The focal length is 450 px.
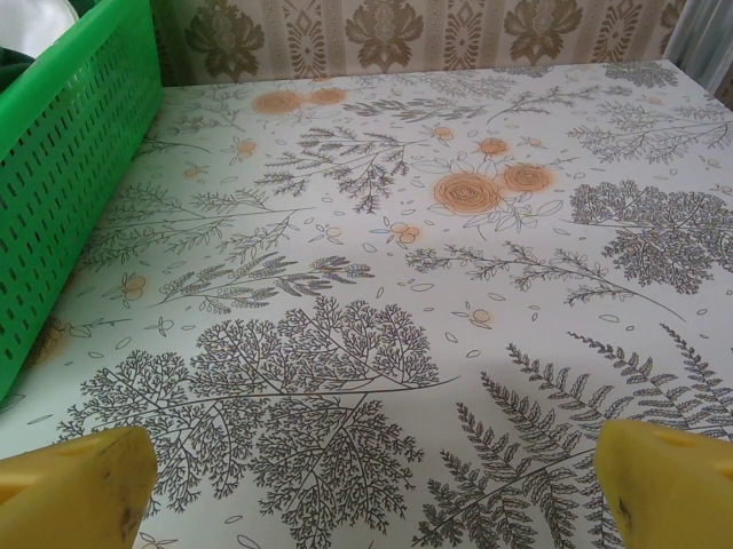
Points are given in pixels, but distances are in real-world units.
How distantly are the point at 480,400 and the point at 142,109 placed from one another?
295mm

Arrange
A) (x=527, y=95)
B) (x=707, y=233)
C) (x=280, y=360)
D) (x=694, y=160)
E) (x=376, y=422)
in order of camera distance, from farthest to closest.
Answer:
(x=527, y=95) → (x=694, y=160) → (x=707, y=233) → (x=280, y=360) → (x=376, y=422)

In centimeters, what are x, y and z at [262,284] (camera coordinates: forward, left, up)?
(22.7, 5.4, -0.5)

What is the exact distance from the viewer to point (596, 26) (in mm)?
400

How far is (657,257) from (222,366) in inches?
8.74

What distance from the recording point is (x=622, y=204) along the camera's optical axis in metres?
0.259

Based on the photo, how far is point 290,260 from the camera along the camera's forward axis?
0.237 meters

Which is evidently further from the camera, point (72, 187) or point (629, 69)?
point (629, 69)

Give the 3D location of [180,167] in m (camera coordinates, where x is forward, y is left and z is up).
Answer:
(0.300, 0.128, 0.072)

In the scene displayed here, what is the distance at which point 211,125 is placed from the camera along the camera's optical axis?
33.6cm

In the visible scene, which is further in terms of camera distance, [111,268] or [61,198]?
[111,268]

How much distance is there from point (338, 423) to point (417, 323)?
0.059 metres

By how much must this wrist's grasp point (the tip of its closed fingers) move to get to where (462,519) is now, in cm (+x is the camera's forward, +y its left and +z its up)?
(5.8, -3.0, -4.8)

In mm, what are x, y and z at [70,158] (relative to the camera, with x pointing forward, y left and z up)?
(214, 145, 56)

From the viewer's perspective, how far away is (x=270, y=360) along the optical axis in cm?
19.6

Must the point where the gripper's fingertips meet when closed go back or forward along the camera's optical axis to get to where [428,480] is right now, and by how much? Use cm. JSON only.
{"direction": "forward", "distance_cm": 6.7}

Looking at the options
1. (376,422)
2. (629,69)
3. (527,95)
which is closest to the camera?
(376,422)

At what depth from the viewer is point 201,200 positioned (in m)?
0.275

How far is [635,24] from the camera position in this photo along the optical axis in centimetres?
40.0

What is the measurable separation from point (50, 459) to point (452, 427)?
0.134 m

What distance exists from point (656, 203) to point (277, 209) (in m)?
0.223

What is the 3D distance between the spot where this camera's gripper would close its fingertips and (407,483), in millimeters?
78

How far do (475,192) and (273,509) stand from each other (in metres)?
0.201

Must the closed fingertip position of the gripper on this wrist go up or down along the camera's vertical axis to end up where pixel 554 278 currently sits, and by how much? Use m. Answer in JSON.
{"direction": "up", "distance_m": 0.033}

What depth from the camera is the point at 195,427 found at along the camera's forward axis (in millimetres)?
177

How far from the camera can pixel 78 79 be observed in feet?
0.700

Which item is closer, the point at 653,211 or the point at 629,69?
the point at 653,211
